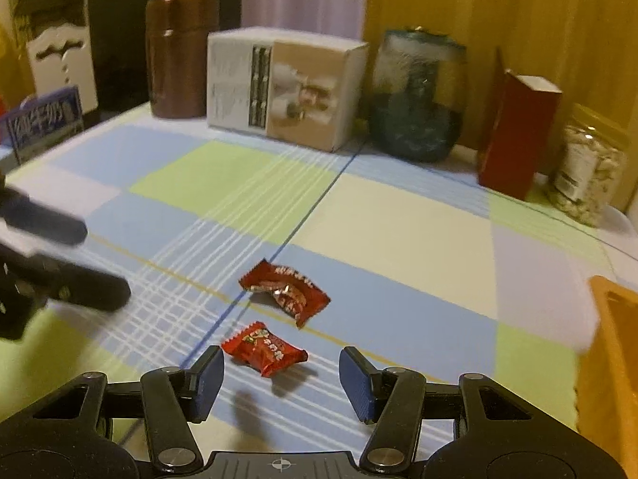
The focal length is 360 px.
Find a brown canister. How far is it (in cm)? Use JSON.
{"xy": [179, 21], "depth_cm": 40.0}
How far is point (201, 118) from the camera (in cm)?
49.5
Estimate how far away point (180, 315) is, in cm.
21.8
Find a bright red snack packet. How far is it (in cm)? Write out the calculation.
Position in the image: (256, 346)
Opposite edges: (254, 367), (275, 335)
Apparent size = √((275 − 254)² + (367 − 335)²) = 38 px
True size ≈ 2.0 cm
Depth = focal length × true size / apparent size = 360 × 2.0 / 38 = 18.9 cm
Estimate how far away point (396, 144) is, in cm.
39.7
